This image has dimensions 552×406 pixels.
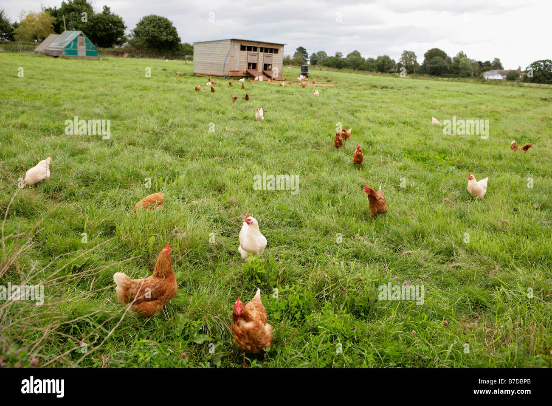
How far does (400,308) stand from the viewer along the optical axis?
265 cm

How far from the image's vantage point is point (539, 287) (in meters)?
2.82

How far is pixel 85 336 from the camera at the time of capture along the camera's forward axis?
211 cm

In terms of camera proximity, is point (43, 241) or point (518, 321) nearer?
point (518, 321)

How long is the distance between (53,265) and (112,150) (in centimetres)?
356

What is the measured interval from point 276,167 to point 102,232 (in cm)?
333

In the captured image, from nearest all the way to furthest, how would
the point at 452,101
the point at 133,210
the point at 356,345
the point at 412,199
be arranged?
the point at 356,345 < the point at 133,210 < the point at 412,199 < the point at 452,101

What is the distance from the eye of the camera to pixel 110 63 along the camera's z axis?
1025 inches

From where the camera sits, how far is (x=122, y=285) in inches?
94.3

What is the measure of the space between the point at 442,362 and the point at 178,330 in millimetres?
1977

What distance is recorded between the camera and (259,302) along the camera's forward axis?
7.79ft

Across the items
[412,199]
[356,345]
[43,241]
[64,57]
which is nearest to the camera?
[356,345]

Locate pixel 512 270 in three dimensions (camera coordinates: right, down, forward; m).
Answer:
(2.53, 0.73, 3.12)

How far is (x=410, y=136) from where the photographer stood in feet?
28.0

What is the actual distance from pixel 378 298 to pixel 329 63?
5345 centimetres

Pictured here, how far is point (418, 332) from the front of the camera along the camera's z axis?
2.38 meters

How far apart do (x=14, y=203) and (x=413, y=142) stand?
27.7 ft

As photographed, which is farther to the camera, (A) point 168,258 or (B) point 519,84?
(B) point 519,84

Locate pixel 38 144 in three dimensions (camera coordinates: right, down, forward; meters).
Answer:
(-4.63, -1.14, 5.68)

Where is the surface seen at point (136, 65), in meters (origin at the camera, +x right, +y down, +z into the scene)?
(-12.63, -12.44, 26.30)

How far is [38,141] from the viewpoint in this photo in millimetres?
5852

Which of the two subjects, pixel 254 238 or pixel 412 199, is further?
pixel 412 199

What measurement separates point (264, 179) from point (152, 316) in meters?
3.07
